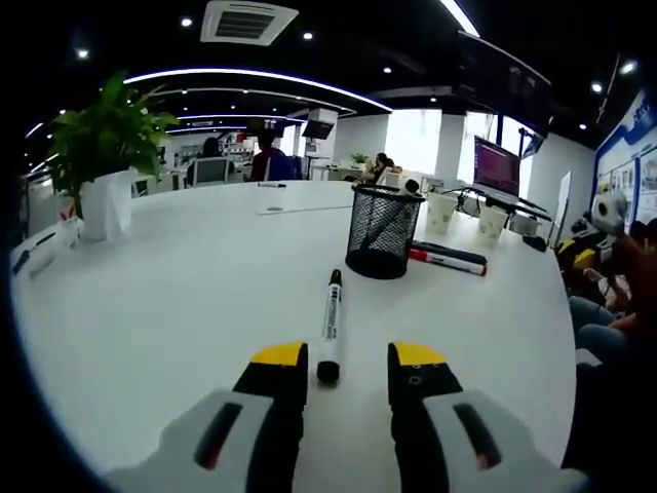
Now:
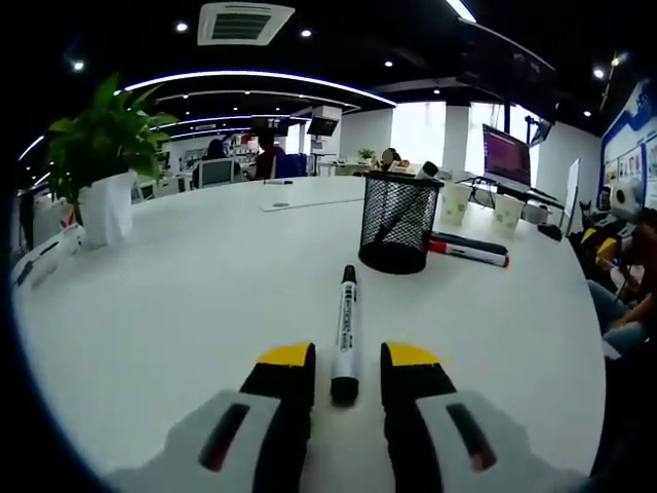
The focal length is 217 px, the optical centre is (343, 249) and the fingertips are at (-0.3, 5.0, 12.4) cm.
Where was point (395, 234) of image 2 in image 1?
[380, 242]
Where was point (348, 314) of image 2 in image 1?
[333, 312]
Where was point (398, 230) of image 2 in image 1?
[383, 239]
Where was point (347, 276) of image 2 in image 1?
[334, 279]
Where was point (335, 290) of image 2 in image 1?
[322, 290]
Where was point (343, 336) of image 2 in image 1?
[328, 329]
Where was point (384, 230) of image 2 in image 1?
[370, 239]
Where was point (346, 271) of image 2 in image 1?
[333, 274]
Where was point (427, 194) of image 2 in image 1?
[410, 208]
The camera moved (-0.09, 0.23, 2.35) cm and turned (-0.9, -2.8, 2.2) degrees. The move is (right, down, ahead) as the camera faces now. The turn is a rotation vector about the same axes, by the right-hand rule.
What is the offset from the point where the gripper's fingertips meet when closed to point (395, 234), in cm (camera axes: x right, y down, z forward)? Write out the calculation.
Match in image 1: (380, 242)
Lens distortion: small
Corrected for the turn = (380, 242) rotated by (0.9, 2.8, -2.2) degrees = (391, 237)
Parallax in x = 391 - 395 = -4 px, too small to triangulate
Depth by eye ≈ 20.5 cm
Right of the camera = (x - centre x) × depth / focal length = (395 - 343) × 20.5 / 217 = 4.9 cm
Down from the camera = (y - centre y) × depth / focal length = (234 - 249) × 20.5 / 217 = -1.4 cm
Offset = (right, down, depth) - fingertips = (4.9, -1.4, 20.5) - (-0.3, 5.0, 12.4) = (5.2, -6.4, 8.1) cm
Would closing now pinch that exact spot? no
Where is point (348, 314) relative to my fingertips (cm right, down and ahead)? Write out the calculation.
Match in image 1: (333, 312)
Lens distortion: small
Corrected for the turn = (333, 312) rotated by (0.9, 2.8, -2.2) degrees = (346, 308)
Parallax in y = 308 - 314 = -6 px, too small to triangulate
Depth by eye ≈ 14.0 cm
Right of the camera = (x - centre x) × depth / focal length = (348 - 343) × 14.0 / 217 = 0.3 cm
Down from the camera = (y - centre y) × depth / focal length = (314 - 249) × 14.0 / 217 = 4.2 cm
Offset = (right, down, depth) - fingertips = (0.3, 4.2, 14.0) - (-0.3, 5.0, 12.4) = (0.6, -0.8, 1.6) cm
Would closing now pinch that exact spot? no
